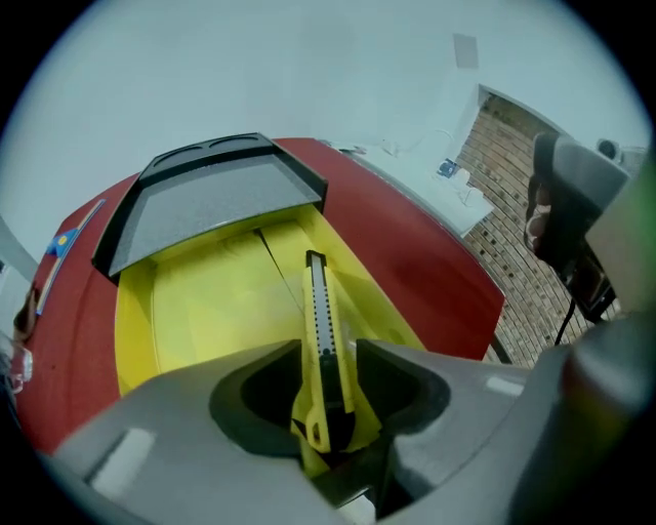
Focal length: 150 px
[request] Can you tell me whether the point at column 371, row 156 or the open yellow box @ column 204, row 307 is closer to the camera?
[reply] open yellow box @ column 204, row 307
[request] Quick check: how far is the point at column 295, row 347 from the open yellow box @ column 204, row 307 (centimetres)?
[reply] 9
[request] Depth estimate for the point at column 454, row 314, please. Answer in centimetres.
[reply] 17
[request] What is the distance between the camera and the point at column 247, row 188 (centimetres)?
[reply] 14
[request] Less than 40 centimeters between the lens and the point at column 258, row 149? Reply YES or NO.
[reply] YES
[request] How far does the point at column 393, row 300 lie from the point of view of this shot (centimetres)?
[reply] 16
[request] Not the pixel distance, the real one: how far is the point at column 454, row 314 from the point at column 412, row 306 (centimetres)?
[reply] 7
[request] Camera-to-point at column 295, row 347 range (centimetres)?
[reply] 8
